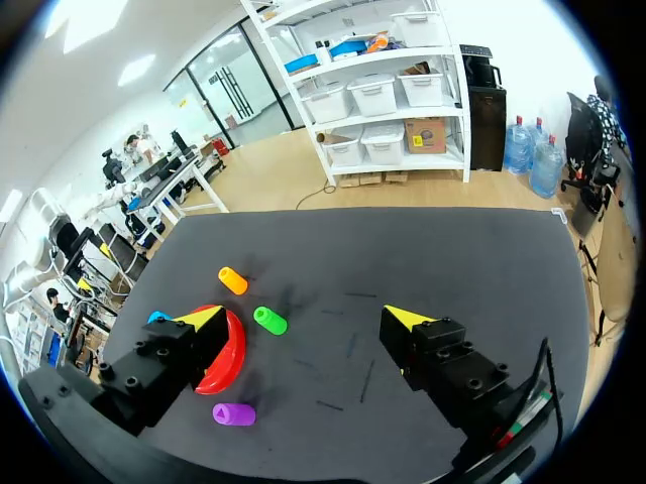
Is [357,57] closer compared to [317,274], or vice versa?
[317,274]

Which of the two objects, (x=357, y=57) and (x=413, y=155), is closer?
(x=357, y=57)

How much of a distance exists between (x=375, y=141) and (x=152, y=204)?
169.2cm

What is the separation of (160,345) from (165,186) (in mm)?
1795

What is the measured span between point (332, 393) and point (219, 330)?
202 millimetres

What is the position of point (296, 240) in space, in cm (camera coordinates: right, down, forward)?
(-2.8, 1.0, 41.7)

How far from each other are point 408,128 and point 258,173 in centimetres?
189.1

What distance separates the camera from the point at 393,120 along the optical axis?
4.570ft

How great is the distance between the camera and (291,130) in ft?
11.159

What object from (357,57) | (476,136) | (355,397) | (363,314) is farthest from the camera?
(476,136)

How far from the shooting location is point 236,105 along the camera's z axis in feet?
10.490

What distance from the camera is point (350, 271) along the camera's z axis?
1.063ft

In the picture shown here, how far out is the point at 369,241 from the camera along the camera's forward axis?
34.8 cm

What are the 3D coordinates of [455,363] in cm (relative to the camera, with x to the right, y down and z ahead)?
(4.9, 4.3, 4.9)

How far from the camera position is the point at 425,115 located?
1.022 metres

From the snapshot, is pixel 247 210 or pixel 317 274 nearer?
pixel 317 274

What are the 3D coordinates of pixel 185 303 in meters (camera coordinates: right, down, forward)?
(-0.293, 0.158, 0.419)

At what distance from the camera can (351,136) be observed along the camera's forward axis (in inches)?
57.27

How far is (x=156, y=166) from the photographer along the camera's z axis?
1.558 meters

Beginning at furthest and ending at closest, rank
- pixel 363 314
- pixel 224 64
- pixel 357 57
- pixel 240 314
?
pixel 224 64 > pixel 357 57 > pixel 240 314 > pixel 363 314

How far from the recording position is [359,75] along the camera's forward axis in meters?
1.301

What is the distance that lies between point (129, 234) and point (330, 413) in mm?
3501

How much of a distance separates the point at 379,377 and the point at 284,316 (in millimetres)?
170
